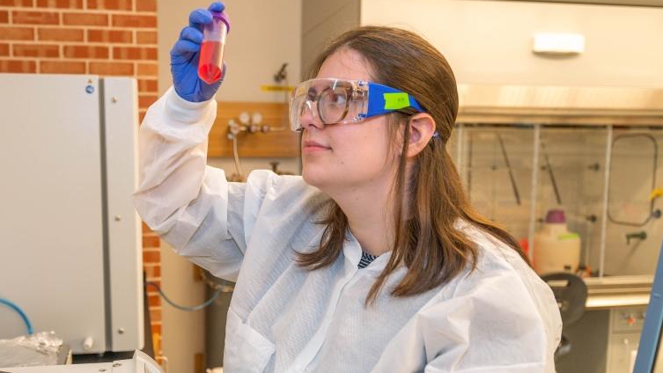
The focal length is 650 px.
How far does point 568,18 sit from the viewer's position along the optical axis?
241cm

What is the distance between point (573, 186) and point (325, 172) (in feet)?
7.49

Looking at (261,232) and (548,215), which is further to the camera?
(548,215)

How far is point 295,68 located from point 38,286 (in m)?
1.78

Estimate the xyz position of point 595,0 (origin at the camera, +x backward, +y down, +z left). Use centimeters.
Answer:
(-247, -70, -99)

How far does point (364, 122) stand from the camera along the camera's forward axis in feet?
3.52

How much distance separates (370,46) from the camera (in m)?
1.10

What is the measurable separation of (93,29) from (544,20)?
5.40 ft

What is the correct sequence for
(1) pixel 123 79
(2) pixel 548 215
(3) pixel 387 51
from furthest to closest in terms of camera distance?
(2) pixel 548 215
(1) pixel 123 79
(3) pixel 387 51

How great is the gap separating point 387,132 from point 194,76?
35 centimetres

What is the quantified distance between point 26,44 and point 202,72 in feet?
5.11

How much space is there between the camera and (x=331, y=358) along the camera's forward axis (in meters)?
1.03

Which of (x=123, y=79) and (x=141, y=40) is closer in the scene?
(x=123, y=79)

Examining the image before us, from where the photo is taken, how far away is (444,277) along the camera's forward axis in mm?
1008

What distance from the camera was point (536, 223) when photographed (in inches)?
116

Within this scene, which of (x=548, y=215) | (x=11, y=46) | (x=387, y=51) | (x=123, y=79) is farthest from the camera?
(x=548, y=215)

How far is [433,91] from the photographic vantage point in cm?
111

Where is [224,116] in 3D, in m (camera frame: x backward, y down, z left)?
(-2.90, -0.31, 0.48)

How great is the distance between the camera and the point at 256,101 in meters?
2.95

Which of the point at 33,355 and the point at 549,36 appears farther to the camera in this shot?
the point at 549,36

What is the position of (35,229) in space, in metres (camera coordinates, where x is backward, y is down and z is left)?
(-1.48, 0.10, 0.69)

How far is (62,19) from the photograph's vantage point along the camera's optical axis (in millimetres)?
2347

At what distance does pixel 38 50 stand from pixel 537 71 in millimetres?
1816
